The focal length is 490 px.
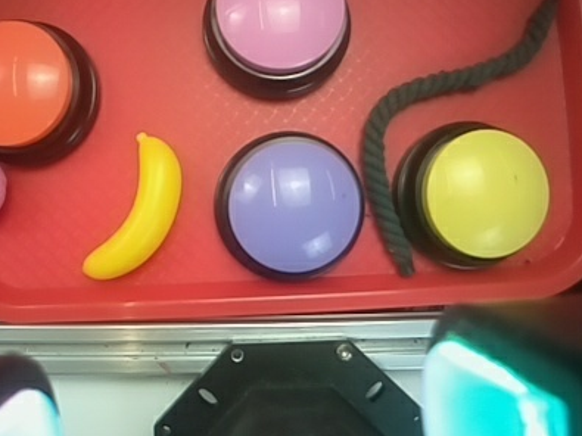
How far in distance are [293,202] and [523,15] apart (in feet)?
0.70

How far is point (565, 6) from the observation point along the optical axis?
0.33m

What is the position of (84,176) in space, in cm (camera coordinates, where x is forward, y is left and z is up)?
(29.3, 12.9, 2.6)

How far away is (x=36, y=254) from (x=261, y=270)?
0.465 ft

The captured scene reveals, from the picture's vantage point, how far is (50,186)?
0.29 m

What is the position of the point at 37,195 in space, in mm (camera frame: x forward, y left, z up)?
(290, 158, 14)

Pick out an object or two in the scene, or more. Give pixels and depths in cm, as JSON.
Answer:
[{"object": "banana", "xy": [137, 206], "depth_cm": 27.5}]

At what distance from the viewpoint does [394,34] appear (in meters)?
0.32

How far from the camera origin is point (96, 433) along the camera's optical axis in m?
0.29

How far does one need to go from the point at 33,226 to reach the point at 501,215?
283mm

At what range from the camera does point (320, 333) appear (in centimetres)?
29.6

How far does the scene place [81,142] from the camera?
0.29 meters

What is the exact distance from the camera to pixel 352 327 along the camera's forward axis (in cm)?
30.1

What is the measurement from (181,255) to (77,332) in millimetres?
79

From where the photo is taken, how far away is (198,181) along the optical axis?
0.30 meters
